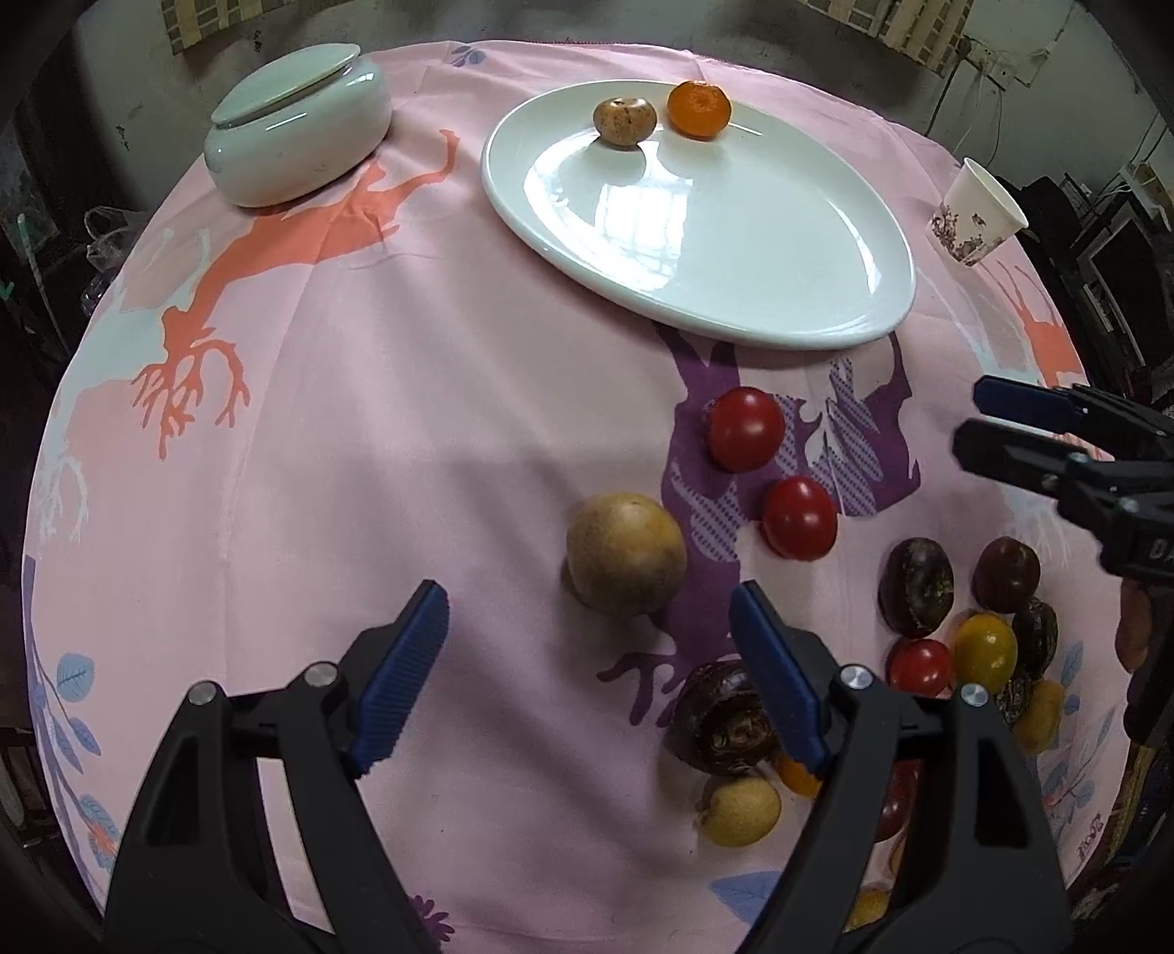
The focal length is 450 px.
- the big tan fruit near (626, 563), width
a. 3.8 cm
b. 5.7 cm
- a
- closest to cam between the bench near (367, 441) and the small brown fruit near (624, 122)?
a. the bench
b. the small brown fruit
- a
- Please tell me the depth of the big tan fruit near (626, 563) as seen from the camera.
a. 9.1 cm
b. 13.2 cm
- b
- Which of the pale lidded bowl and the orange is at the front, depth-wise?
a. the orange
b. the pale lidded bowl
- b
